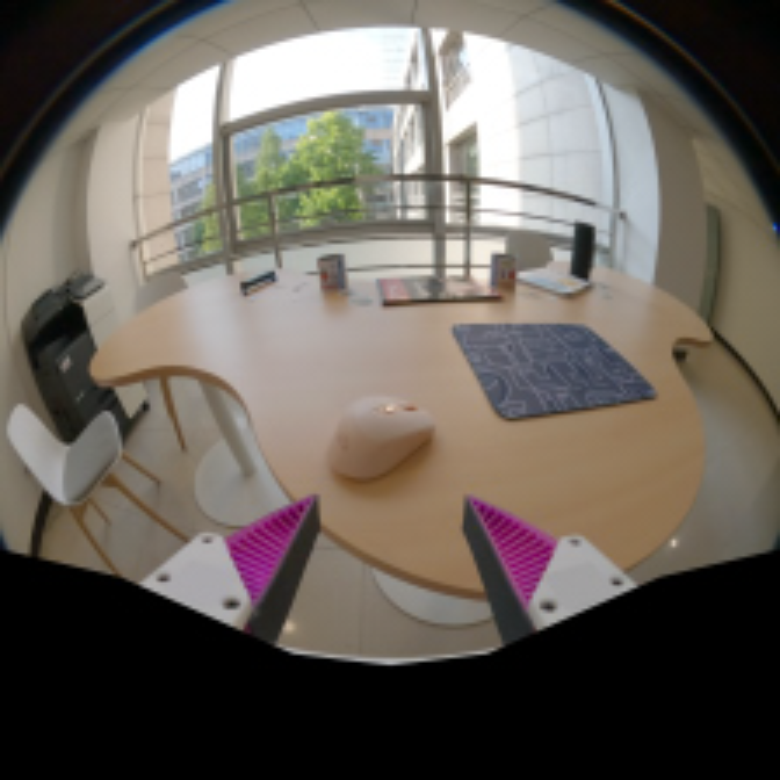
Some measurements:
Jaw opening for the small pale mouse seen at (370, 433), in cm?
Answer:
Around 6.8 cm
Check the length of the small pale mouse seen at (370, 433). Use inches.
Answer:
Around 3.7 in
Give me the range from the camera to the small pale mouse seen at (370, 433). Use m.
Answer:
Around 0.267 m
